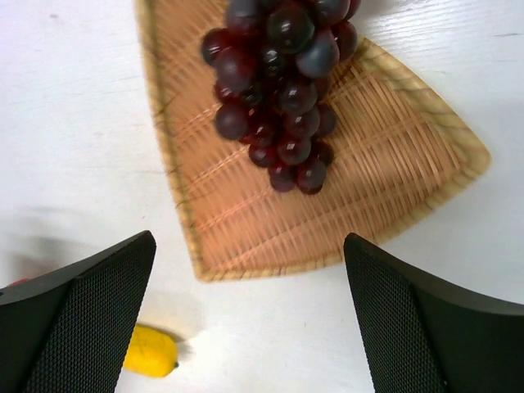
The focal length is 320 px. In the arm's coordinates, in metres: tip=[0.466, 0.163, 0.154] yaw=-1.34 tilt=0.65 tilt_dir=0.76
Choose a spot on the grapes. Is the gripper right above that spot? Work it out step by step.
Grapes: pixel (278, 90)
Spot straight below the gripper: (298, 187)
Gap right in the picture ≈ 0.002 m
Gap up in the picture ≈ 0.065 m
Picture right, in the arm's axes = (cos(yaw), sin(yaw)) = (cos(-1.34), sin(-1.34)) = (0.229, -0.973)
Picture up, in the arm's axes = (-sin(yaw), cos(yaw)) = (0.973, 0.229)
Move = gap right × picture right + gap up × picture up = 0.002 × (0.229, -0.973) + 0.065 × (0.973, 0.229) = (0.064, 0.013) m
New position = tip + move = (0.466, 0.163) + (0.064, 0.013) = (0.530, 0.176) m
Distance to move = √(0.064² + 0.013²) = 0.065 m
Lined up (within 0.02 m)? 0.065 ≥ 0.02, so no
